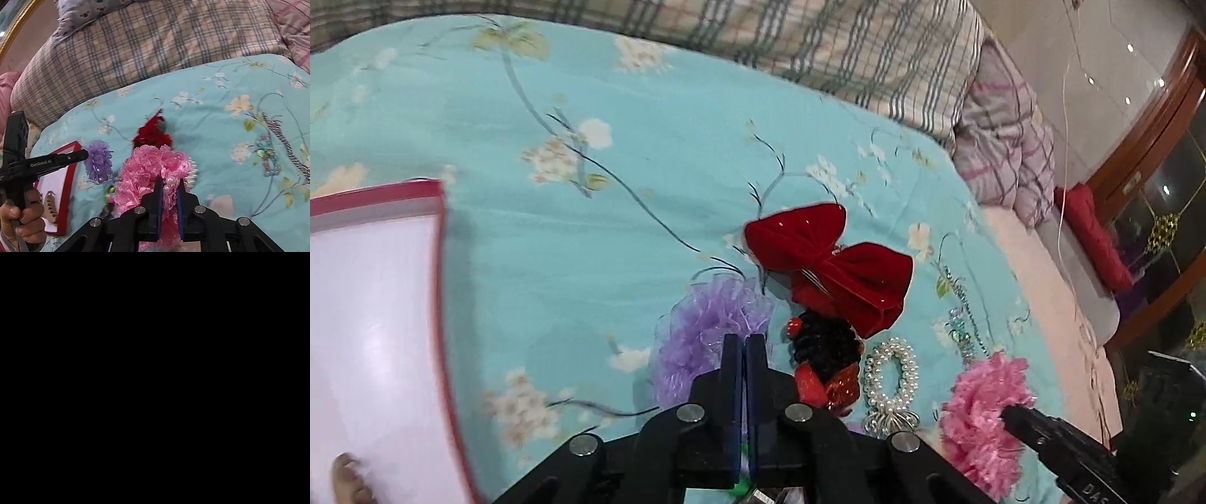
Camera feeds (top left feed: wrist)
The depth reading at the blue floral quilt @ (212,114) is 27.1 centimetres.
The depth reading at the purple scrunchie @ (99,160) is 24.3 centimetres.
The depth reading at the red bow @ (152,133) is 23.2 centimetres.
